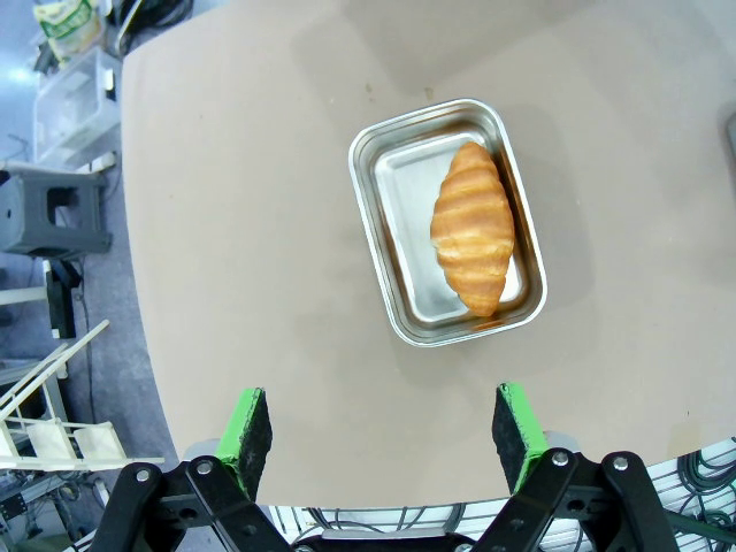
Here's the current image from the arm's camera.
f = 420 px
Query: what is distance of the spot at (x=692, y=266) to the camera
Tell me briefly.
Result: 31.8 cm.
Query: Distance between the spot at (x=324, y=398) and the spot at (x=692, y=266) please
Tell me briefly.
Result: Approximately 39.5 cm.
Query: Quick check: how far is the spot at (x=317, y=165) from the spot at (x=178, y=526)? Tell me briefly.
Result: Roughly 35.3 cm in a straight line.
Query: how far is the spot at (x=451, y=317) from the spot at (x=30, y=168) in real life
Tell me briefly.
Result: Somewhere around 163.5 cm.
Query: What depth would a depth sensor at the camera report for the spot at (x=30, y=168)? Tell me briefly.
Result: 116.8 cm, roughly.
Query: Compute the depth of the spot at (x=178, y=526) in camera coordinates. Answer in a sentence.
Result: The spot at (x=178, y=526) sits about 8.9 cm away.
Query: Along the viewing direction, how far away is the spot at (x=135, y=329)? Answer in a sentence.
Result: It's roughly 151.7 cm from the lens.
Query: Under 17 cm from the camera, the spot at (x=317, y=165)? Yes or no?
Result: no
